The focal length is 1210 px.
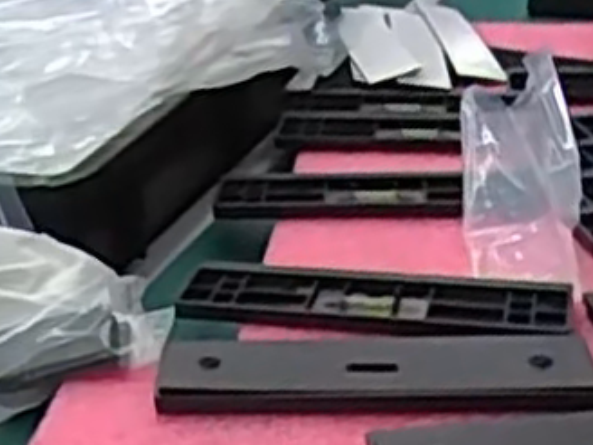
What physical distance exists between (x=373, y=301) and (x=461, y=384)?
0.248 ft

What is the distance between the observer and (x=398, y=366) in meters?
0.46

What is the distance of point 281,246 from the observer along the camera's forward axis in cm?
59.4

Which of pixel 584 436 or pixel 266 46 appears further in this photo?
pixel 266 46

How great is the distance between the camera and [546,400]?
0.44 m

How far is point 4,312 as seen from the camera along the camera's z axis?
499 millimetres

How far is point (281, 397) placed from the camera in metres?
0.44

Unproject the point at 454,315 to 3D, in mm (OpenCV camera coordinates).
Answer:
(63, 38, 496)

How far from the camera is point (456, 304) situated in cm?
50.3

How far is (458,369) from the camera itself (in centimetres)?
45.5

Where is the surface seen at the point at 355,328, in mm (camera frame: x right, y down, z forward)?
(23, 43, 495)

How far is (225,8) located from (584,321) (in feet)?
1.05

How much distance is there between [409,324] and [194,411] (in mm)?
100

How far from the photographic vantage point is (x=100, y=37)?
0.70 m

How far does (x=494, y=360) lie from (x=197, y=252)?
7.77 inches

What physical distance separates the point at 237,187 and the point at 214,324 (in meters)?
0.14

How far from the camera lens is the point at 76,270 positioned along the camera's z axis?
51.3cm

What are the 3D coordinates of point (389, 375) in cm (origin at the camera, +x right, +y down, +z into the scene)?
(3.4, 5.7, 45.5)

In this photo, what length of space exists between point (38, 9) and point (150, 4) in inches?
2.64
